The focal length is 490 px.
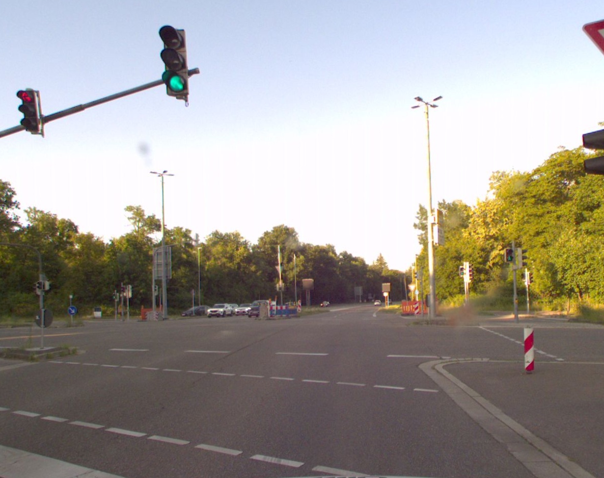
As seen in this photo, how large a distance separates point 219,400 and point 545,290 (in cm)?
4248

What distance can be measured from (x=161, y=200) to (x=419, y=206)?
43.8 metres

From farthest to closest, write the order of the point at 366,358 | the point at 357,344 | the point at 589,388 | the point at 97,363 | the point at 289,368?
the point at 357,344
the point at 97,363
the point at 366,358
the point at 289,368
the point at 589,388

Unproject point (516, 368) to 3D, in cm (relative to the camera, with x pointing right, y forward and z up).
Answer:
(407, 887, -242)

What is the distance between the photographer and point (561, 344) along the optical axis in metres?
12.3

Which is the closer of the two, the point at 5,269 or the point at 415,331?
the point at 415,331

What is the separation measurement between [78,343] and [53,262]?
2495 inches

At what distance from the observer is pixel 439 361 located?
10398 mm

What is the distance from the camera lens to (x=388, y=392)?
7316mm

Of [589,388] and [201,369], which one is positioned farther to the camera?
[201,369]

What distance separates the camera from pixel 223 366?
35.5 ft

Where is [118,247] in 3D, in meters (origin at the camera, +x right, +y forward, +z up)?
(-27.21, 77.10, -1.59)

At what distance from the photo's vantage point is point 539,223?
4767 centimetres

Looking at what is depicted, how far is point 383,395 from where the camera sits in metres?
7.04

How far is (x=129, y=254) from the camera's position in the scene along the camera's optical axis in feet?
223

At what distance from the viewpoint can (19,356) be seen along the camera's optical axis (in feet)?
45.6

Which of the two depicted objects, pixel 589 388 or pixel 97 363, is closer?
pixel 589 388

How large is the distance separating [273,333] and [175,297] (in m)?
58.8

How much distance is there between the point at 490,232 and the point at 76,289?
5331 centimetres

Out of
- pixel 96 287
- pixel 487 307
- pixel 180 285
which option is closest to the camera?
pixel 487 307

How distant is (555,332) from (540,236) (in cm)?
3577

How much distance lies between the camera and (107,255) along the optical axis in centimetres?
7639

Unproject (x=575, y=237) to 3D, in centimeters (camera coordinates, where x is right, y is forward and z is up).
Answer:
(2215, 3845, 12)
